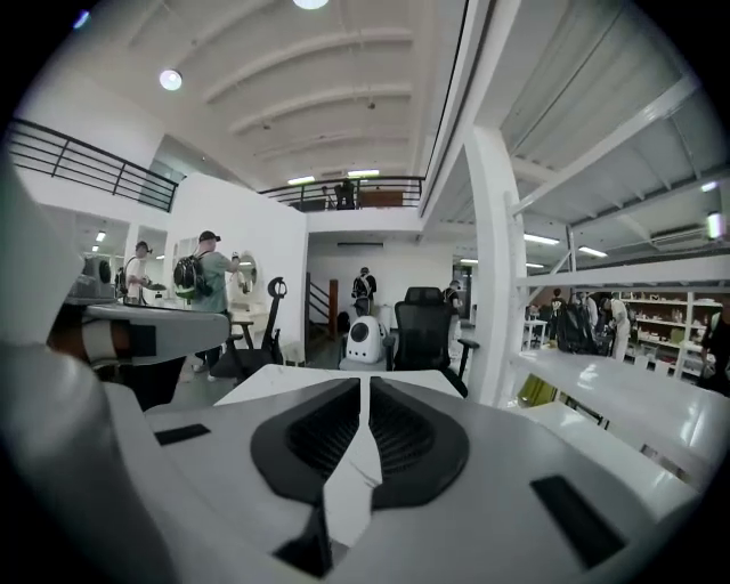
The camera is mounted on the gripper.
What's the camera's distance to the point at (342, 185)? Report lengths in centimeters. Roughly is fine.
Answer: The depth is 372 centimeters.
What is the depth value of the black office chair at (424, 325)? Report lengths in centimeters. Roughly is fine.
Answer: Roughly 144 centimeters.
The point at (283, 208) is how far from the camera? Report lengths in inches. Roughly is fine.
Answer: Its depth is about 82 inches.
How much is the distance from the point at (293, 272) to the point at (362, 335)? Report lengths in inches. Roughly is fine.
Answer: Roughly 50 inches.
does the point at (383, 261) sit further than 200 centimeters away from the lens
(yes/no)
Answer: Yes
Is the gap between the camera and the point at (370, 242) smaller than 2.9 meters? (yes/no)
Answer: No
